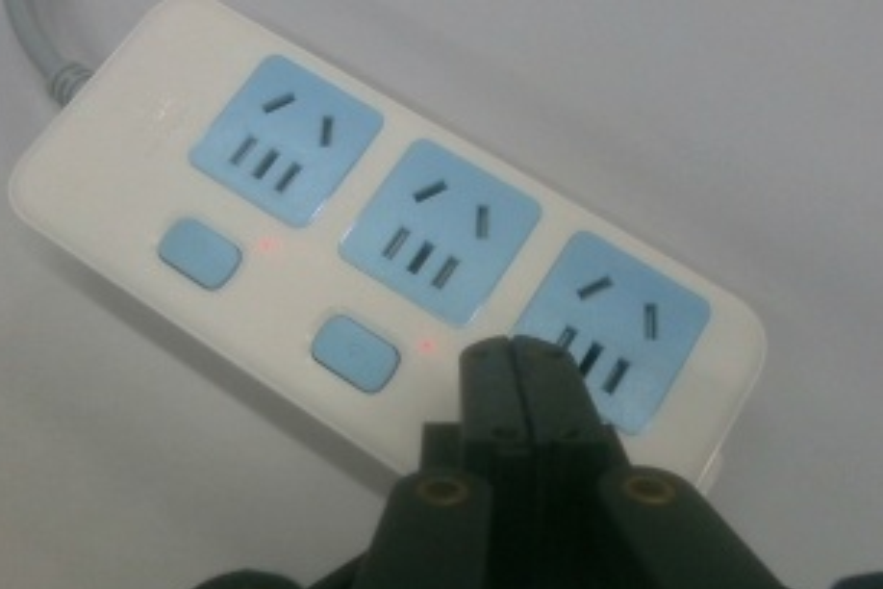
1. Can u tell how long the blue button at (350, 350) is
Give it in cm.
approx. 1.8 cm
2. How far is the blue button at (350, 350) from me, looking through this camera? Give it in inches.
approx. 5.2 in
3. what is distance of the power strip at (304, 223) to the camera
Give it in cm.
approx. 13.8 cm
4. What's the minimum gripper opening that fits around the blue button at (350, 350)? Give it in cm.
approx. 1.0 cm
